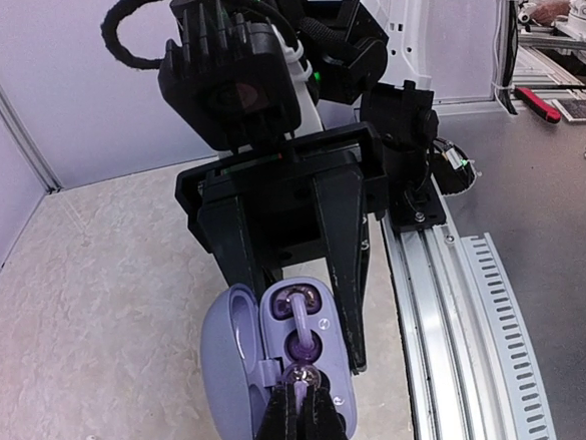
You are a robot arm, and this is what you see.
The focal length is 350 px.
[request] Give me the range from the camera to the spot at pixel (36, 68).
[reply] Roughly 21.5 in.
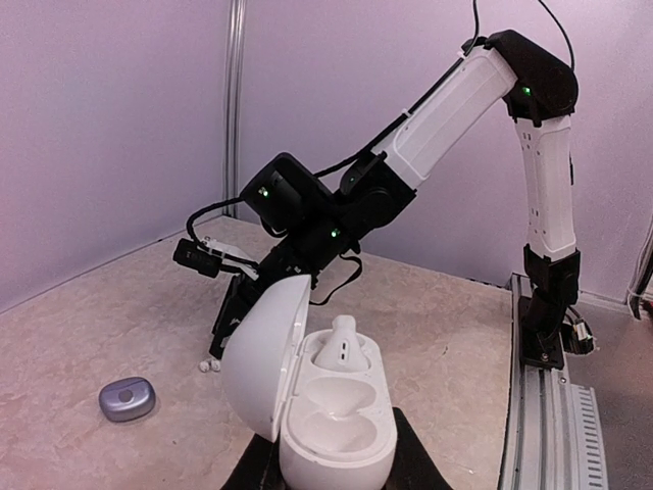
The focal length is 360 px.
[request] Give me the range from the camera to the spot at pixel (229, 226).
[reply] Roughly 33.0 in.
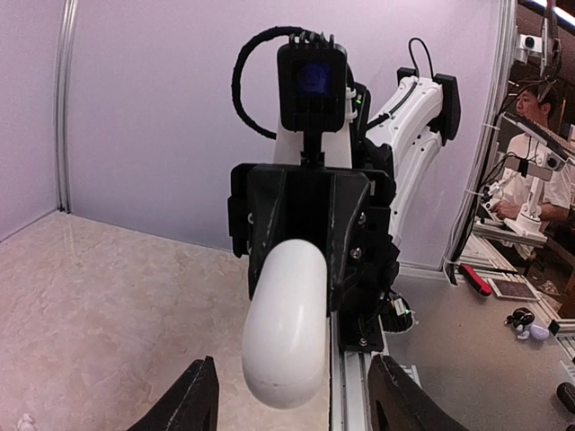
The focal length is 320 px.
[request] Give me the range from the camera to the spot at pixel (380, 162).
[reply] Roughly 11.4 in.
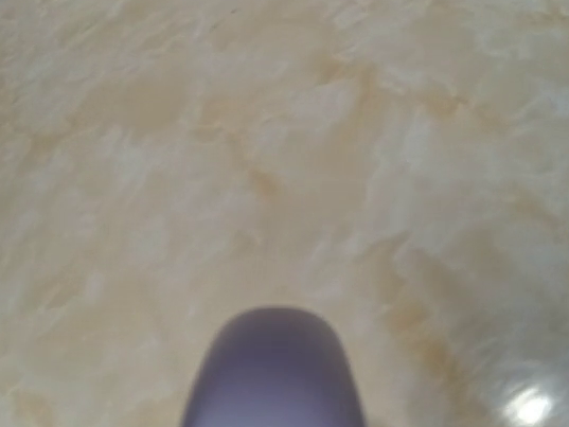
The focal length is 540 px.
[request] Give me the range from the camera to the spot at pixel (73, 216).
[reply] Roughly 9.7 in.
